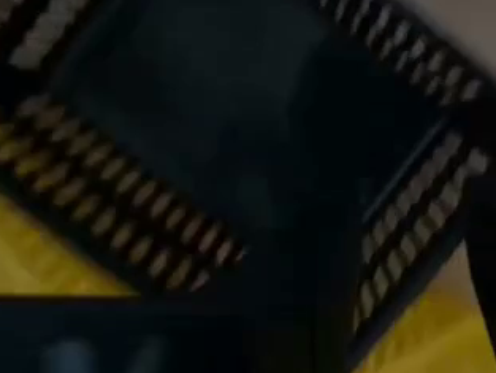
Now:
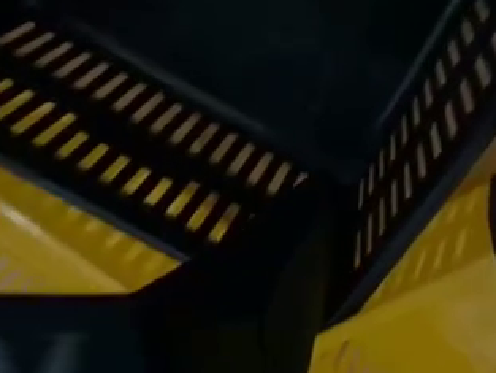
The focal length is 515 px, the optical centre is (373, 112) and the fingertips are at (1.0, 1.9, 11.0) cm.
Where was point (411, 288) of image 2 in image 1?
[405, 354]
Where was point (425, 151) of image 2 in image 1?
[412, 240]
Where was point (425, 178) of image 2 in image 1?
[414, 261]
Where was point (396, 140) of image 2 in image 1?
[384, 227]
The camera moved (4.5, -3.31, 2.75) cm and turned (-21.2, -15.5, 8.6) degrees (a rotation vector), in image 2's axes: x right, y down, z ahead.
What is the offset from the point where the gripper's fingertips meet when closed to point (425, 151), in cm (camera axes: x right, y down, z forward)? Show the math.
Match in image 1: (412, 240)
Lens distortion: small
Without the rotation = (412, 240) rotated by (21.2, 15.5, -8.6) degrees = (563, 29)
Disparity in x = 563 - 425 = 138 px
Pixels from centre = 563 - 373 = 190 px
Depth = (focal length * move right - pixels from centre * move ahead) / disparity = (515 * 4.5 - 190 * 2.75) / 138 = (2317.5 - 522.5) / 138 = 1795 / 138 = 13.0 cm
Right of the camera = (x - centre x) * depth / focal length = (425 - 373) * 13.0 / 515 = 1.3 cm
Down from the camera = (y - centre y) * depth / focal length = (151 - 112) * 13.0 / 515 = 1.0 cm
From the fingertips = (right, down, depth) - fingertips = (1.3, 1.0, 13.0) - (1.0, 1.9, 11.0) = (0.3, -0.9, 2.0) cm
If I closed now, would that point be between the fingertips? no
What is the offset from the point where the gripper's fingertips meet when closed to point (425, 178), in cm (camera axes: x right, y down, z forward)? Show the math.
Match in image 1: (414, 261)
Lens distortion: small
Without the rotation = (414, 261) rotated by (21.2, 15.5, -8.6) degrees = (566, 50)
Disparity in x = 566 - 425 = 141 px
Pixels from centre = 566 - 373 = 193 px
Depth = (focal length * move right - pixels from centre * move ahead) / disparity = (515 * 4.5 - 193 * 2.75) / 141 = (2317.5 - 530.75) / 141 = 1786.75 / 141 = 12.7 cm
Right of the camera = (x - centre x) * depth / focal length = (425 - 373) * 12.7 / 515 = 1.3 cm
Down from the camera = (y - centre y) * depth / focal length = (178 - 112) * 12.7 / 515 = 1.6 cm
From the fingertips = (right, down, depth) - fingertips = (1.3, 1.6, 12.7) - (1.0, 1.9, 11.0) = (0.3, -0.3, 1.7) cm
If I closed now, would that point be between the fingertips? no
